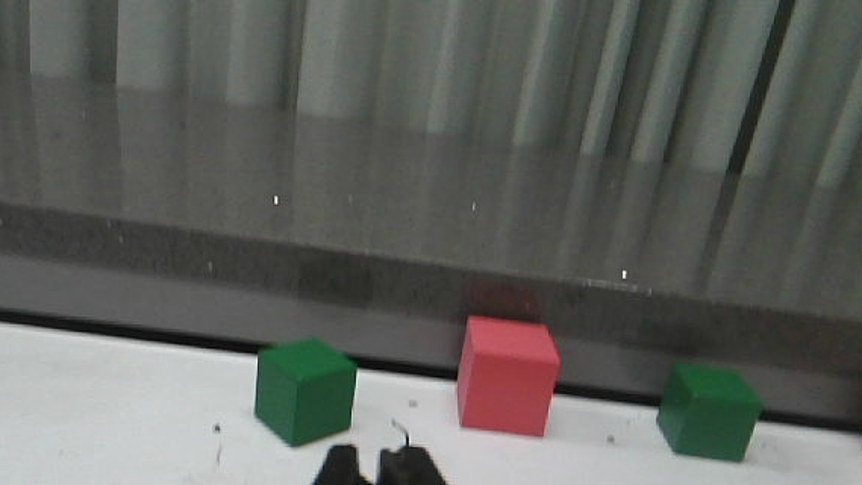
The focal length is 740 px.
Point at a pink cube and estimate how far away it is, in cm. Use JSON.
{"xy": [511, 356], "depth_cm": 50.4}
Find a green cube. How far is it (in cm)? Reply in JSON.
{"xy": [305, 379], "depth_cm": 46.2}
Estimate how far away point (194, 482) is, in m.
0.433
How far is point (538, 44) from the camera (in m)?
1.064
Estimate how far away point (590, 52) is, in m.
1.089
